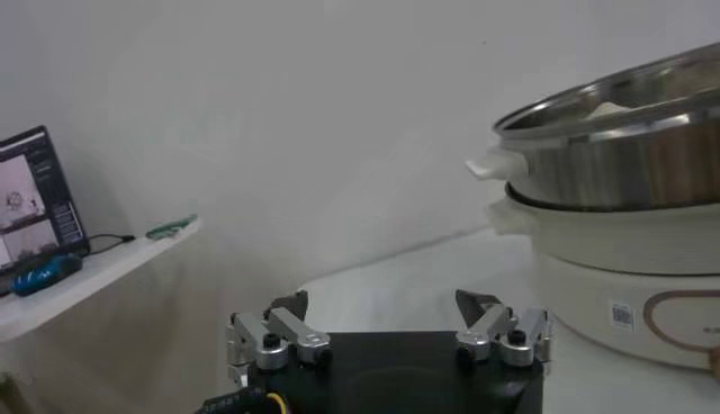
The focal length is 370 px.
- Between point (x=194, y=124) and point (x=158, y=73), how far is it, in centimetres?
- Roughly 11.3 centimetres
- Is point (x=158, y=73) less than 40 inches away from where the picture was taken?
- Yes
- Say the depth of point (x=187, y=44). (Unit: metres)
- Roughly 0.681 metres
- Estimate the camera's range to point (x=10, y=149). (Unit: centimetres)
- Roughly 69.1 centimetres
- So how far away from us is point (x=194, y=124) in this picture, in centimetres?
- Roughly 71.6 centimetres
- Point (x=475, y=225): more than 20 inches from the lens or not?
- Yes
